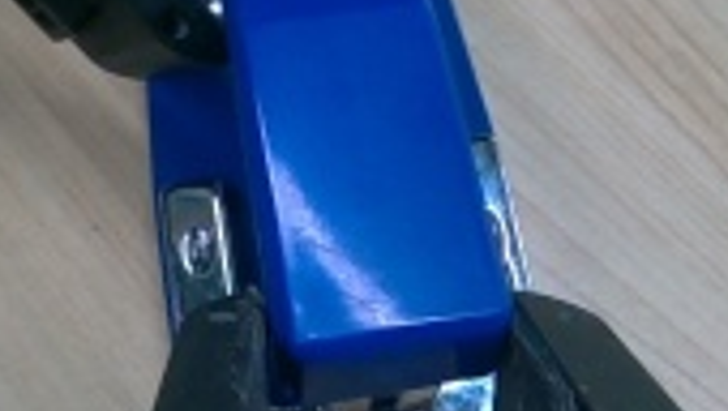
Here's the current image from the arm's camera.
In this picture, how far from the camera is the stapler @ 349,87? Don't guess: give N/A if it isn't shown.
The stapler @ 349,87 sits about 9.8 cm away.
